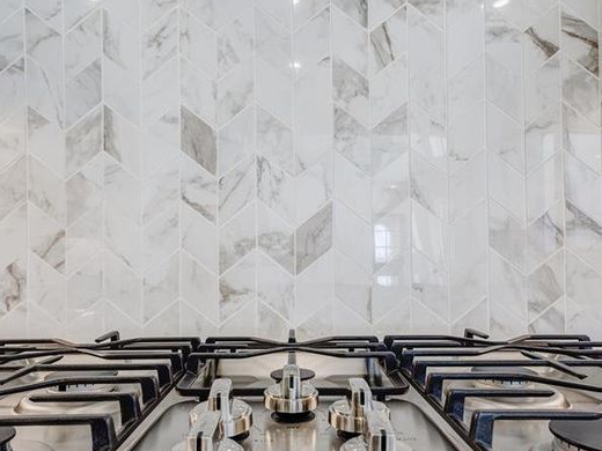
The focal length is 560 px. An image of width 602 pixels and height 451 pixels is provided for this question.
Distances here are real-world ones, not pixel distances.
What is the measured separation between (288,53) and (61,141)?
0.46m

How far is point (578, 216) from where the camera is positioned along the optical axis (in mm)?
1071

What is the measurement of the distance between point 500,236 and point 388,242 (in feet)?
0.70

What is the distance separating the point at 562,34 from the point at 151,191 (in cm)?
83

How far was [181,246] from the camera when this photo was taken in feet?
3.46

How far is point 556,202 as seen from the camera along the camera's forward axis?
107cm

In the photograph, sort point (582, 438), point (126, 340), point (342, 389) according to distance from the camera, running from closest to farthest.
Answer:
point (582, 438)
point (342, 389)
point (126, 340)

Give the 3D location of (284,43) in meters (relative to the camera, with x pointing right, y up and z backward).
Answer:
(-0.03, 0.34, -1.08)

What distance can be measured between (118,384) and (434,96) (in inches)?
29.8

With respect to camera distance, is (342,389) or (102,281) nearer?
(342,389)

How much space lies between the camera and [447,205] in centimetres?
107

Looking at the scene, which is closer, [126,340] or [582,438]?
[582,438]

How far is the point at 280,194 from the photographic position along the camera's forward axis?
1064mm

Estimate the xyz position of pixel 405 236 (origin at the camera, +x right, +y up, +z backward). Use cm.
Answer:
(20, -2, -106)

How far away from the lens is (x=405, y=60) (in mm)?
1083

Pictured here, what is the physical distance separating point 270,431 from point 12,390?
30 centimetres

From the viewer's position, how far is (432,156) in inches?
42.3

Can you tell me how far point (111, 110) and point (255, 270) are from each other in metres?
0.41

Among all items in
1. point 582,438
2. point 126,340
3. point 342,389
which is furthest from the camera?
point 126,340

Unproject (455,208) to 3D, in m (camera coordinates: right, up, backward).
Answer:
(0.29, 0.03, -1.07)

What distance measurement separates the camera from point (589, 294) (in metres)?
1.06

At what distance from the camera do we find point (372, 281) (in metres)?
1.06
